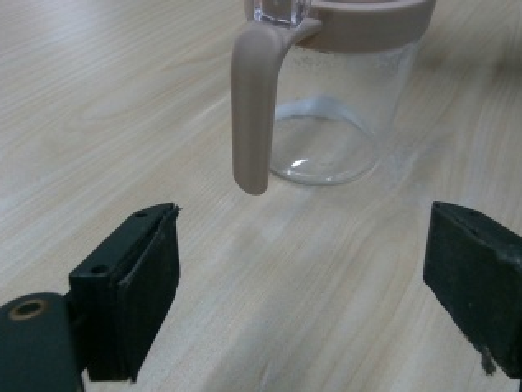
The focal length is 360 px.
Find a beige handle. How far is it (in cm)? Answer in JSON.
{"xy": [265, 40], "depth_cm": 11.6}
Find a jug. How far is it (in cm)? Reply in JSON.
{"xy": [312, 109], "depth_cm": 16.0}
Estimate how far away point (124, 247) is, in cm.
7.3
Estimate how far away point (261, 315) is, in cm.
14.7
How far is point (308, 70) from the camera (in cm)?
14.3
